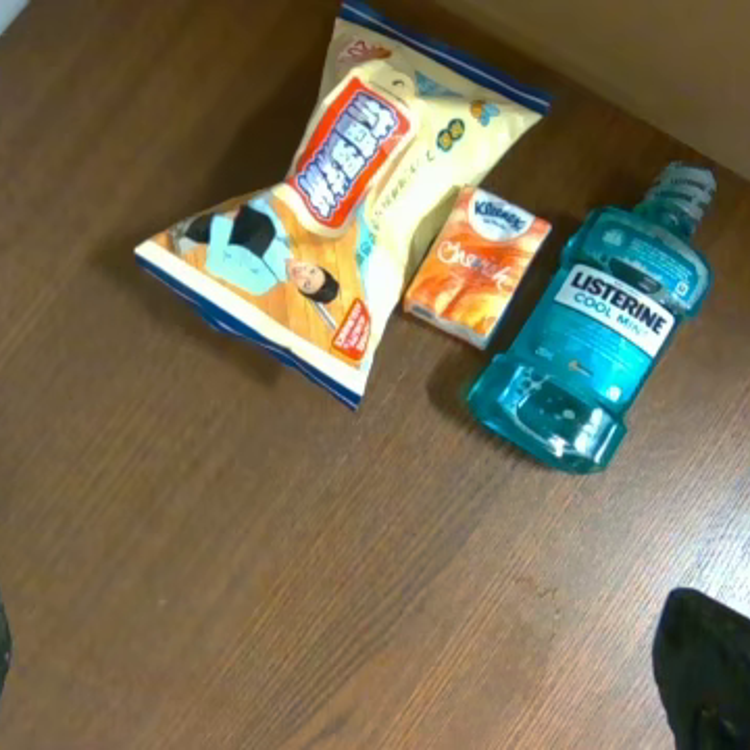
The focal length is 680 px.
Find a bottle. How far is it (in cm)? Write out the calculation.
Pixel: (555, 388)
Edge pixels: (526, 448), (700, 169)
Size in pixels = √((700 - 526)² + (448 - 169)²) = 329 px
Physical size ≈ 17.6 cm
Depth = focal length · physical size / size in pixels = 680 · 17.6 / 329 = 36.4 cm
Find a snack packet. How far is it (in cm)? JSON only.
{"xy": [286, 261], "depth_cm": 32.3}
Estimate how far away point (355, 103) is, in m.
0.357
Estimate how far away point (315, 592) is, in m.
0.363
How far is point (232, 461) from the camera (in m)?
0.381
